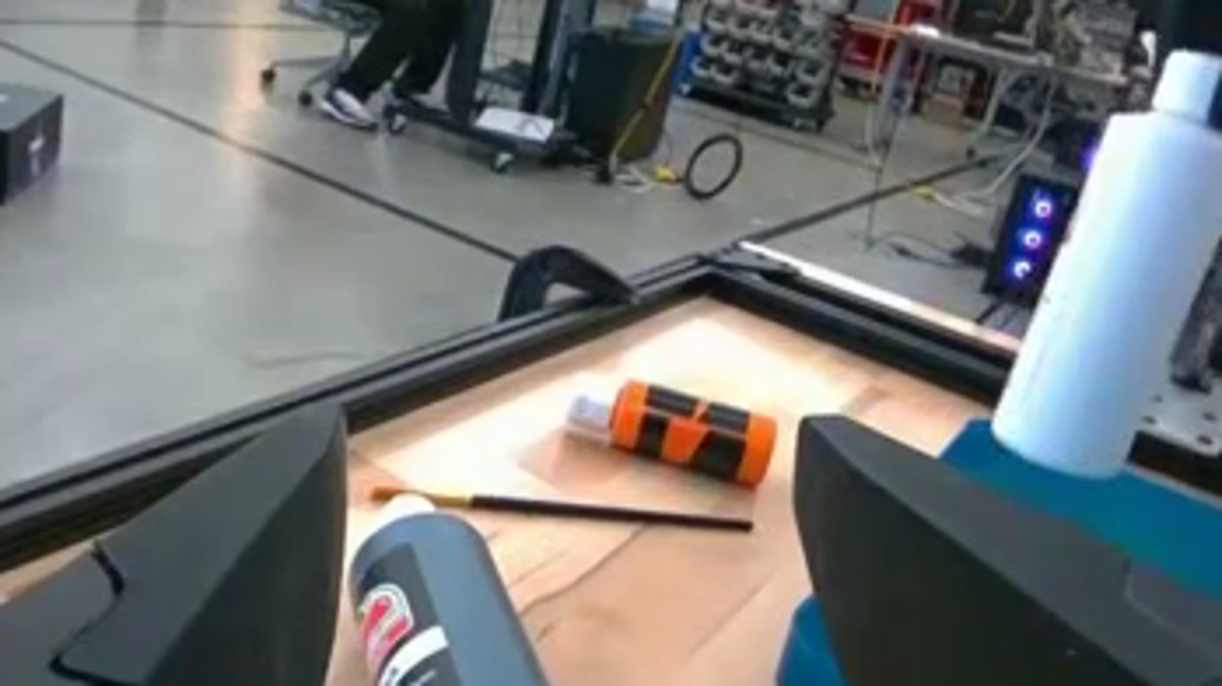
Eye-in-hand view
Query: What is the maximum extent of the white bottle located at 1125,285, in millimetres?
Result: 164 millimetres
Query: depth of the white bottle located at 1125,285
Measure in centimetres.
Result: 41.7 centimetres
